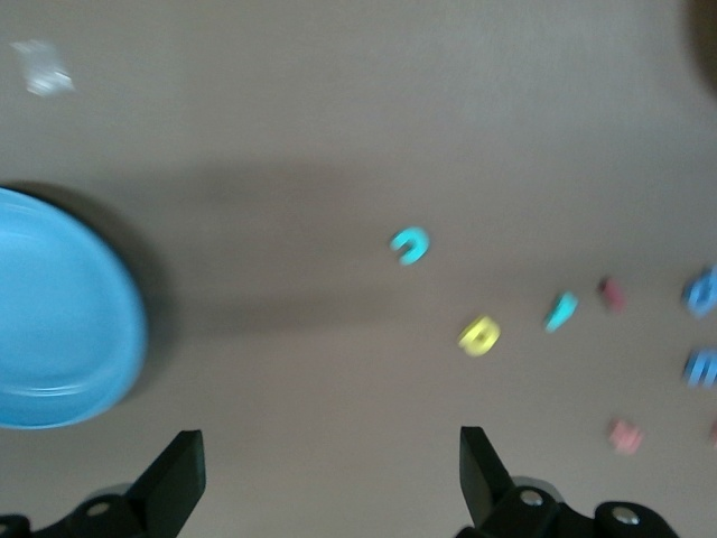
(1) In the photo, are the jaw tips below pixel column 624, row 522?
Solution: No.
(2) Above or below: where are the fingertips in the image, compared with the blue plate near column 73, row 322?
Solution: Below.
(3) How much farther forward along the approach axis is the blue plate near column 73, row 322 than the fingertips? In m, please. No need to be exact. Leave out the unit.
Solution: 0.18
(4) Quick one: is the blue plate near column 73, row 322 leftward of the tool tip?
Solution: Yes.
